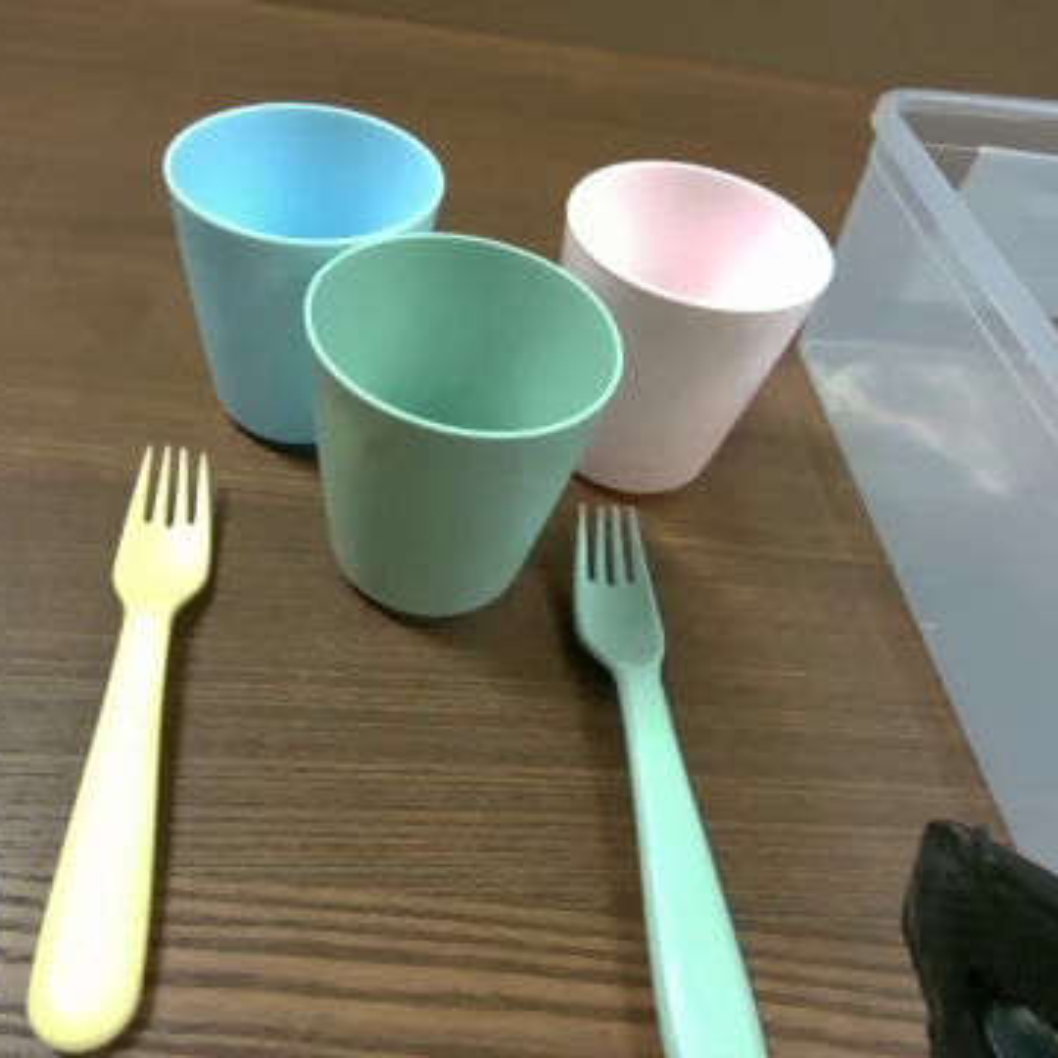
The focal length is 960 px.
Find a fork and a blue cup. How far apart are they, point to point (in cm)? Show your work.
Fork: pixel (703, 988), depth ≈ 20.7 cm
Blue cup: pixel (298, 177), depth ≈ 30.0 cm
Difference in the image plane ≈ 23.5 cm
Depth difference = 30.0 − 20.7 = 9.3 cm
Total distance = √(difference in the image plane² + depth difference²) = √(23.5² + 9.3²) = 25.3 cm
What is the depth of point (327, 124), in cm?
29.2
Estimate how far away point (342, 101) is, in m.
0.475
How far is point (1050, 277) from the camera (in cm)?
36.6
